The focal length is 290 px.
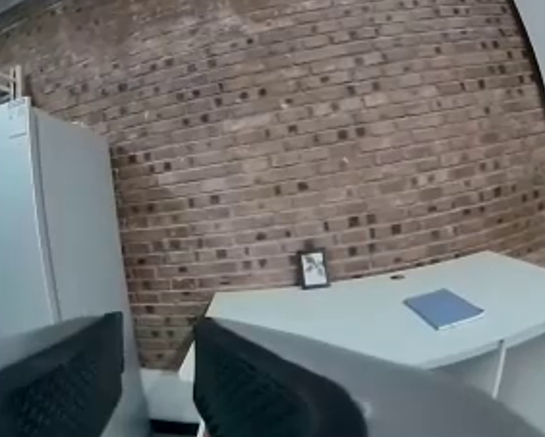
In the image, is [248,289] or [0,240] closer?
[0,240]

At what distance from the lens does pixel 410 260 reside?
1242mm

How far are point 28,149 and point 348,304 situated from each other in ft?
3.482

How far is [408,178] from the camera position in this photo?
3.951 ft

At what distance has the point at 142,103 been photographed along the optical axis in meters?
1.095

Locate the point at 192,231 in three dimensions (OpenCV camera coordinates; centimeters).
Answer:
(-32.0, 5.6, 117.4)

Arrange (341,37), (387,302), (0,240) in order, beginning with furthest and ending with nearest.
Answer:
(341,37) > (387,302) > (0,240)

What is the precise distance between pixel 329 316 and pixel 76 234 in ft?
2.686

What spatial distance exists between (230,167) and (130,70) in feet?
2.067

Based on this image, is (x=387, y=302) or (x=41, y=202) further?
(x=387, y=302)

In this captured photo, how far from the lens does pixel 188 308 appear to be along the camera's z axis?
47.65 inches

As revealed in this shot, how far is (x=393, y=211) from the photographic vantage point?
1.215 m

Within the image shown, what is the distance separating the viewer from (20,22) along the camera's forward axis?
97.3 cm

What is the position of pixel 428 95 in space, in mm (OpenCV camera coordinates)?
(665, -469, 1171)

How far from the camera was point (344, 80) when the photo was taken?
1.143 meters

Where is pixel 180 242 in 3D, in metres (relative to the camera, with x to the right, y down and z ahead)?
(-0.369, 0.106, 1.175)

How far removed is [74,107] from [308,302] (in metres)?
1.295

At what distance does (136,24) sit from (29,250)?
3.606ft

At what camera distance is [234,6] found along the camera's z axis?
42.28 inches

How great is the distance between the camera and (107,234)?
97.6 centimetres

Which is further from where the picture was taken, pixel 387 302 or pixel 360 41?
pixel 360 41

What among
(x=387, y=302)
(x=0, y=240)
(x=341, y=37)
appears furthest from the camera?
(x=341, y=37)

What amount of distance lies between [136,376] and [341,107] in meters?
1.412
